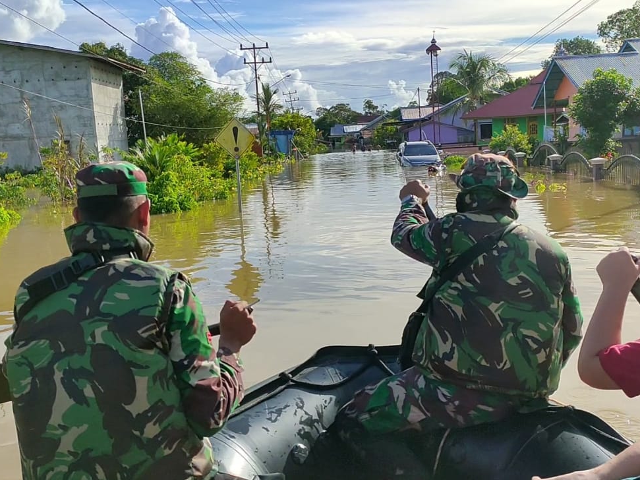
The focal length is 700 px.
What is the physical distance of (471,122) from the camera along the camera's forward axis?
62.4 m

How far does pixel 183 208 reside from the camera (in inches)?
773

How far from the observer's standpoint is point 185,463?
209cm

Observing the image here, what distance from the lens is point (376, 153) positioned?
201ft

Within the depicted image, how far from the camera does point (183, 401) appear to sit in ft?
6.69

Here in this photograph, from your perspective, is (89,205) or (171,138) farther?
(171,138)

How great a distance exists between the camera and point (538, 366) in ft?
9.51

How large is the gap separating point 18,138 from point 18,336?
3249 centimetres

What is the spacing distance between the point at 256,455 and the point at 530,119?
46228mm

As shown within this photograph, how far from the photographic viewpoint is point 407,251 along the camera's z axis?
3317 millimetres

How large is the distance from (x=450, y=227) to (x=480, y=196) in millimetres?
187

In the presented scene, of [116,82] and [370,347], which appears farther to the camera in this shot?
[116,82]

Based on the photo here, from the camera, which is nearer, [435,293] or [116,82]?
[435,293]

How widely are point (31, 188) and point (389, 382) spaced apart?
87.6 ft

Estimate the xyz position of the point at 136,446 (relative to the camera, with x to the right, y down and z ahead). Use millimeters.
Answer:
(-523, 586, 1999)

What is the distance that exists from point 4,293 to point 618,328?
920 cm

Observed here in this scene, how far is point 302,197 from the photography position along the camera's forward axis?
888 inches

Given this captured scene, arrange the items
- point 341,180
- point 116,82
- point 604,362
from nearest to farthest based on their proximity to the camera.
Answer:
point 604,362 → point 341,180 → point 116,82

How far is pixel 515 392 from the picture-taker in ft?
9.48

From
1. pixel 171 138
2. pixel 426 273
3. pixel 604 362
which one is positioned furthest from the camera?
pixel 171 138

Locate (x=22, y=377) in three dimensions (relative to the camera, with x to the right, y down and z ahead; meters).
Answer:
(-0.84, 0.39, 1.98)

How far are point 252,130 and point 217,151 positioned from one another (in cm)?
3782

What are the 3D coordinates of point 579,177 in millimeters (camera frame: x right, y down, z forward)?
(8364, -2006, 22629)
